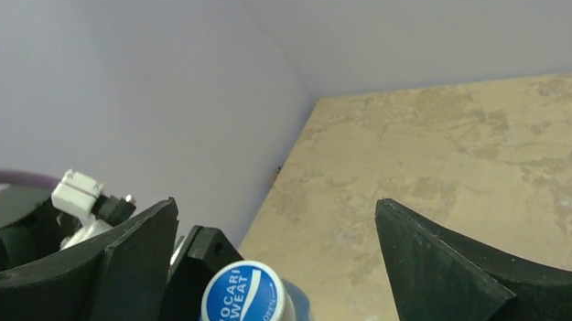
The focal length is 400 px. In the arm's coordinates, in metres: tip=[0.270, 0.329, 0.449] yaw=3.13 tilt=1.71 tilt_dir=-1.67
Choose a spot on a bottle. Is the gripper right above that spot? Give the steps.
Bottle: pixel (252, 302)
Where the gripper would land: below the image
Error right in the image ≈ -0.040 m
Error up in the image ≈ -0.001 m
Image right, in the arm's axes = (cos(yaw), sin(yaw)) = (cos(3.13), sin(3.13)) = (-1.000, 0.012)
Image up, in the arm's axes = (-sin(yaw), cos(yaw)) = (-0.012, -1.000)
Move = error right × image right + error up × image up = -0.040 × (-1.000, 0.012) + (-0.001) × (-0.012, -1.000) = (0.040, 0.001) m
Target = tip + move = (0.270, 0.329) + (0.040, 0.001) = (0.310, 0.330) m
Distance to move = √(0.040² + 0.001²) = 0.040 m
Lined up (within 0.02 m)? 0.040 ≥ 0.02, so no
